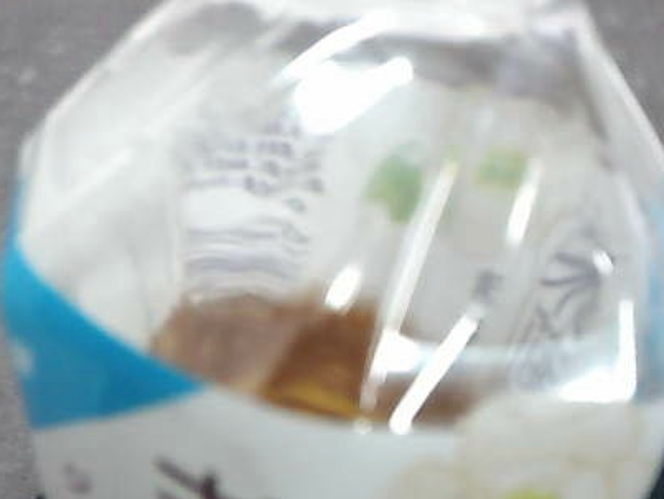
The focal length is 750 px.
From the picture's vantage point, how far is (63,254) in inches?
11.78

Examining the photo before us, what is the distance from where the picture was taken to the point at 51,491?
0.225 ft

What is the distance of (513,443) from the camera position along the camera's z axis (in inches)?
7.11

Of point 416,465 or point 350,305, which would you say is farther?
point 350,305

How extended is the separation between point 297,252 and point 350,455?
250mm

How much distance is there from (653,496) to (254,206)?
0.614 ft

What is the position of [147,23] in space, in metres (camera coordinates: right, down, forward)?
(-0.110, -0.135, 0.449)

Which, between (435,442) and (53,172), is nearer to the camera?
(435,442)

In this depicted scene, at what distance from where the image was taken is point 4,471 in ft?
0.801

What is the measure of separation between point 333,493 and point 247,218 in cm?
27.2

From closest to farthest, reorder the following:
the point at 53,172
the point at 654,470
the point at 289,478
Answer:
the point at 289,478, the point at 654,470, the point at 53,172

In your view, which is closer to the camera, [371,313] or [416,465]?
[416,465]

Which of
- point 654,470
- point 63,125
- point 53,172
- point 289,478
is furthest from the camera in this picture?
point 63,125

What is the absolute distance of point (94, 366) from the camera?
0.083 meters

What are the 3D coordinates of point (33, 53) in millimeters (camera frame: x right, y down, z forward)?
(-170, -112, 424)

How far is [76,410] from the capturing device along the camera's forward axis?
0.060 metres

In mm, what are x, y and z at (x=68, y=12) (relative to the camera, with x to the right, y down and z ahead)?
(-161, -145, 458)

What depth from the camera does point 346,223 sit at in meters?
0.312

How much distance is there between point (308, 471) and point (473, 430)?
0.038 meters

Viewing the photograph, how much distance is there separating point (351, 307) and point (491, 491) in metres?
0.183

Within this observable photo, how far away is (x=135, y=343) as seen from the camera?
284 millimetres

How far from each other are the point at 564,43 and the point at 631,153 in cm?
10.0

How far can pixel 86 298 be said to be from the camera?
0.939 ft
